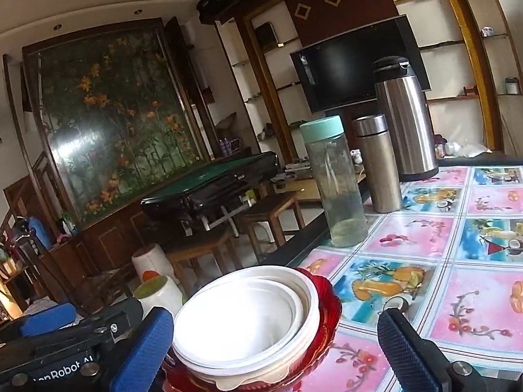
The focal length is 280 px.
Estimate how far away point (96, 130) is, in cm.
244.5
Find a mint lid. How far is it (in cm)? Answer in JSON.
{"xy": [322, 129], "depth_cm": 38.3}
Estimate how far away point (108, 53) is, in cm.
235.0
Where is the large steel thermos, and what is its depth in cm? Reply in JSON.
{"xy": [405, 118], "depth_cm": 58.1}
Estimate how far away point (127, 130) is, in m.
2.705
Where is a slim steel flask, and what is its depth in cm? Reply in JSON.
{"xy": [378, 163], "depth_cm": 49.1}
